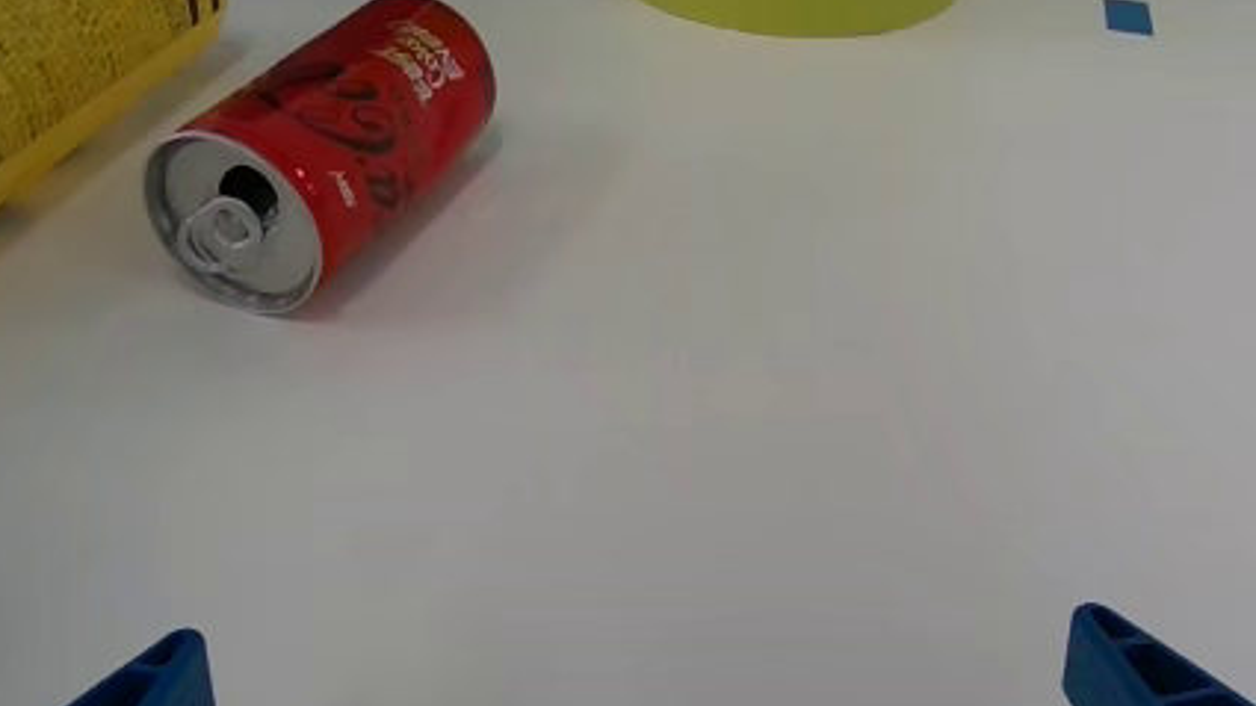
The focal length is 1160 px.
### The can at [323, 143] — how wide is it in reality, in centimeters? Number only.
5.1

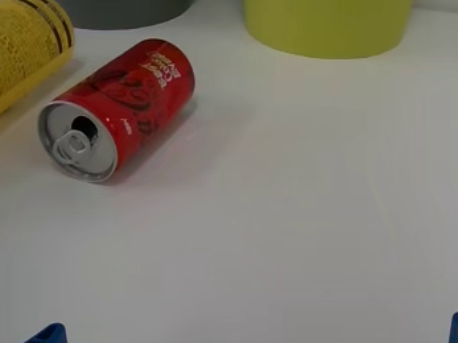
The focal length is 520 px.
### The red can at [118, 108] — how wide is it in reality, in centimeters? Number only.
5.2

